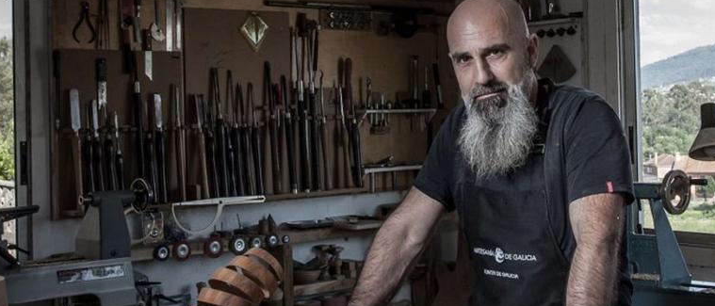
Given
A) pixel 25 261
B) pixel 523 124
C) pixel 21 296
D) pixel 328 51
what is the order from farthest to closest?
1. pixel 328 51
2. pixel 25 261
3. pixel 21 296
4. pixel 523 124

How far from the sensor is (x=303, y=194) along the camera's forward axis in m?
6.76

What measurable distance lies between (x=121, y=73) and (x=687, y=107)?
11.0 ft

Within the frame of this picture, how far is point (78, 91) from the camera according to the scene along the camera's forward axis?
5.90m

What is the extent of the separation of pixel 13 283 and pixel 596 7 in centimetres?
384

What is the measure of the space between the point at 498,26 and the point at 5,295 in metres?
1.38

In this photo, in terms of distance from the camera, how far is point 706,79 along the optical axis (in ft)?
20.4

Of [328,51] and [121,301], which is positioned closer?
[121,301]

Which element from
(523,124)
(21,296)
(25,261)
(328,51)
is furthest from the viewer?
(328,51)

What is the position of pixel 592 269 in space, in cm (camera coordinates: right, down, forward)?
(54, 27, 240)

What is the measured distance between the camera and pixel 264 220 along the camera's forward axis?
6.50 meters

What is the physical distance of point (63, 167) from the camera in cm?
588

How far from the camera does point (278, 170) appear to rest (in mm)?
6663

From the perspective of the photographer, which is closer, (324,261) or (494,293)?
(494,293)

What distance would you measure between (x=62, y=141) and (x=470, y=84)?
11.6 feet

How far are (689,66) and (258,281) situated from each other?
15.5 feet

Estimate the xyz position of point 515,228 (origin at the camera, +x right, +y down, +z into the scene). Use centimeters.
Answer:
(42, 20, 279)

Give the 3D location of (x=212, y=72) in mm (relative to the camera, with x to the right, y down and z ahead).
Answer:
(-860, -484, 6447)

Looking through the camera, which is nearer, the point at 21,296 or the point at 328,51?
the point at 21,296

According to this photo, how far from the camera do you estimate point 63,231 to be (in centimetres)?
595

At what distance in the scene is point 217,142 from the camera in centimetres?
640

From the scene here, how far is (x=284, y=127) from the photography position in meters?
6.73

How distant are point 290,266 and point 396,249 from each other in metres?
3.60
